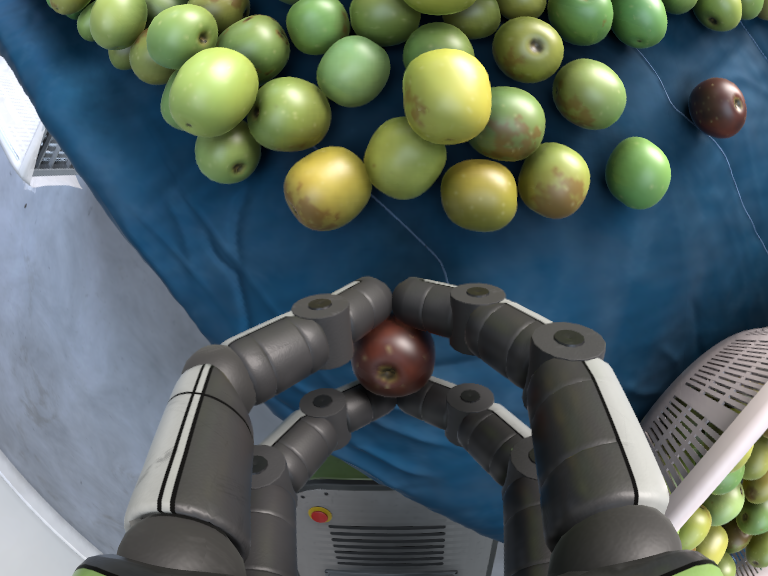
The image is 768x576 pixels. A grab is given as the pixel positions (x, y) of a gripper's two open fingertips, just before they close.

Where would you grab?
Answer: [[683, 151], [717, 74]]

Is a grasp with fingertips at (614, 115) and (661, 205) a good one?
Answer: Yes

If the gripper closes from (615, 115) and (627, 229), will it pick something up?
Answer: Yes

